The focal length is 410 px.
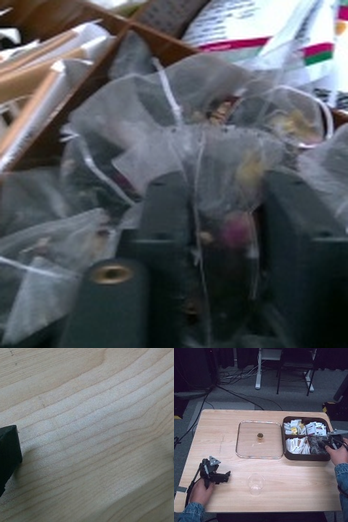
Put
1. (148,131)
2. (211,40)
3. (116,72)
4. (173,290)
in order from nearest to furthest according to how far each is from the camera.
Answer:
(173,290), (148,131), (116,72), (211,40)

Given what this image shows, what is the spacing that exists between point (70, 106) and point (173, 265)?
0.08 metres

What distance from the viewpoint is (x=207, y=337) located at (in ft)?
0.28

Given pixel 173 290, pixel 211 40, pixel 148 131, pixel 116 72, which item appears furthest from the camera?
pixel 211 40

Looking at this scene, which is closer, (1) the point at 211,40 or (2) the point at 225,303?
(2) the point at 225,303

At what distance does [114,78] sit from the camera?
0.14 m

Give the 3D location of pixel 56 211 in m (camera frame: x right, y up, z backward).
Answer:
(-0.034, -0.011, -0.119)

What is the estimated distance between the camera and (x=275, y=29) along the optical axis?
0.491 ft

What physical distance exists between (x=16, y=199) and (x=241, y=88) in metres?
0.07

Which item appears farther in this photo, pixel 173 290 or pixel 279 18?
pixel 279 18

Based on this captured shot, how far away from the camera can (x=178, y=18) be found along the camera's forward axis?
0.598 feet

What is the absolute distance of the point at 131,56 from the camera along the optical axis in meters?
0.14

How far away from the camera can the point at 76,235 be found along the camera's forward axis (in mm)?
100

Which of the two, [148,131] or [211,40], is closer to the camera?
[148,131]

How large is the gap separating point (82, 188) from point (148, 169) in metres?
0.03

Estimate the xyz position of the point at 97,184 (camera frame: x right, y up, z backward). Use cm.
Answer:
(-2.2, -0.3, -12.0)

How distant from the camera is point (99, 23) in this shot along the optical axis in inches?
5.79

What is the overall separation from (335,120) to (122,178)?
0.225ft

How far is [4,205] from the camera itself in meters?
0.12

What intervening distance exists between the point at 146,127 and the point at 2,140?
1.65 inches

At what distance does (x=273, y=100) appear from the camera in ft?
0.41

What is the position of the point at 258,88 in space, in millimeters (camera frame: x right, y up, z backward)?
(26, 27, -128)
